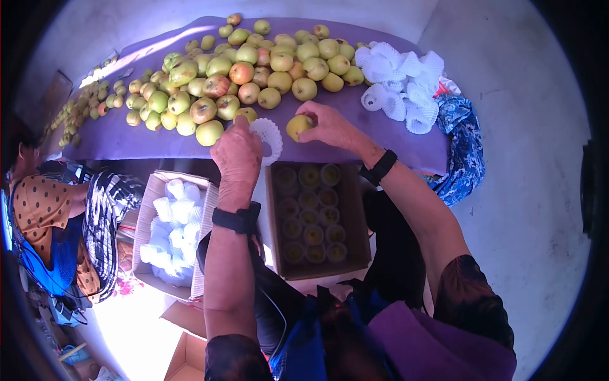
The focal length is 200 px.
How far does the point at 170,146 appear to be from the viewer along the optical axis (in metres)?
0.425

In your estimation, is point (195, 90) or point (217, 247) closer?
point (217, 247)

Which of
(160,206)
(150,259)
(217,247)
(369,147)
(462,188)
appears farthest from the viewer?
(160,206)

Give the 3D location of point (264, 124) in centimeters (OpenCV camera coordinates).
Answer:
(-6.4, -12.1, 34.9)

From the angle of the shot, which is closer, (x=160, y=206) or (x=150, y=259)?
(x=150, y=259)

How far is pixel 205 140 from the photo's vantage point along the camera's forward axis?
0.389 metres

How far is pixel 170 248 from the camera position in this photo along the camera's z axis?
1.838 ft

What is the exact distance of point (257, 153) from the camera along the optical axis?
0.296m

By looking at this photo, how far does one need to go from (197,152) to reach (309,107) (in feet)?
0.931

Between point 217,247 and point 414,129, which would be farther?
point 414,129

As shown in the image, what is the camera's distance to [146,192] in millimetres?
565

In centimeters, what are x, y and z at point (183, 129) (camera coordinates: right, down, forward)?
(-28.3, -14.6, 40.1)

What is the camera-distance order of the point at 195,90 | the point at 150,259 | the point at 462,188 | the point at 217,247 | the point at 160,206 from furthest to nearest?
the point at 160,206
the point at 150,259
the point at 462,188
the point at 195,90
the point at 217,247

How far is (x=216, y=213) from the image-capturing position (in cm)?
27.6

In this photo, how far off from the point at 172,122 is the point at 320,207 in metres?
0.617

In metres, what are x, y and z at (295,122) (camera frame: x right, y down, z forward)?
(-0.006, -0.133, 0.375)

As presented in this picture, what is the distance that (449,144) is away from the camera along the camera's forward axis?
1.560 feet

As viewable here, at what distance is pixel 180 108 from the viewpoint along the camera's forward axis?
38.5 cm

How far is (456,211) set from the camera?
56.5 cm

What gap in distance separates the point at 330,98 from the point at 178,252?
704mm

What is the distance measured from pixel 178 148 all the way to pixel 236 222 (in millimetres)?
309

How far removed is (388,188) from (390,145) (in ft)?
0.615

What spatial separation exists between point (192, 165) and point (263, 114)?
0.599 meters
